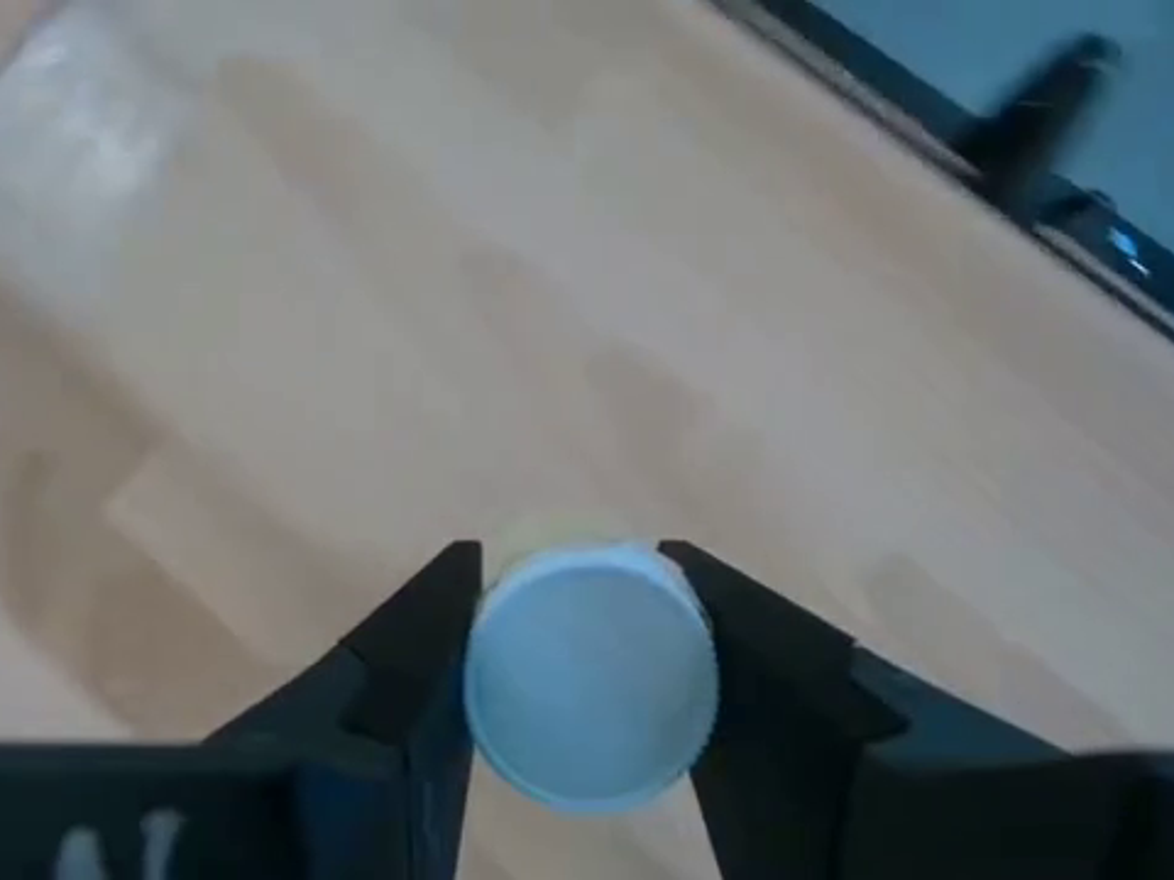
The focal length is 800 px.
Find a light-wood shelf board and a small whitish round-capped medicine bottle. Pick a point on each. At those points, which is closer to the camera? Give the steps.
Light-wood shelf board: at (324, 294), depth ≈ 22.6 cm
Small whitish round-capped medicine bottle: at (590, 678), depth ≈ 7.8 cm
Depths: 7.8 < 22.6
Answer: small whitish round-capped medicine bottle
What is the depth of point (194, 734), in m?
0.257
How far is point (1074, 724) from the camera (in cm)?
20.8
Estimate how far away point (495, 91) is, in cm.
23.0
